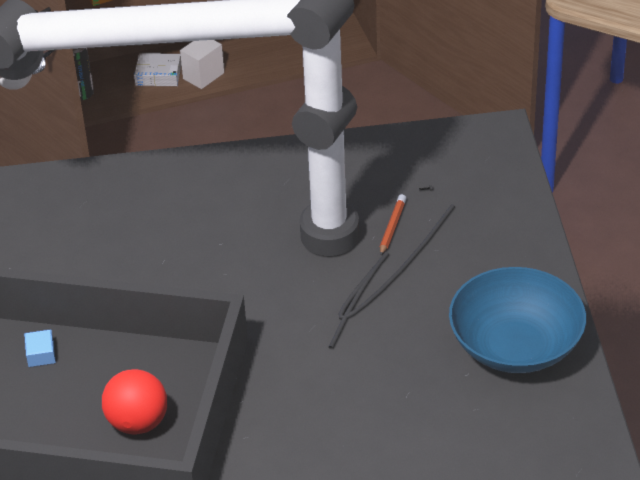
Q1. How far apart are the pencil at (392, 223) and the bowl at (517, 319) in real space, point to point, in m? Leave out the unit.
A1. 0.21

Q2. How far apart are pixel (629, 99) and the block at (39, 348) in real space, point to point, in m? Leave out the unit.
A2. 2.04

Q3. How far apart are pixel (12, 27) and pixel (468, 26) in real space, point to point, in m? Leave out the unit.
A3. 1.75

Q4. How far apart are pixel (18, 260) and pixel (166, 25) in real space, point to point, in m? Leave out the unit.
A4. 0.40

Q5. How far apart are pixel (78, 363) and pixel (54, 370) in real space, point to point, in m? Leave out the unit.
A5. 0.03

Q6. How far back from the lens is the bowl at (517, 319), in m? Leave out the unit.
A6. 2.21

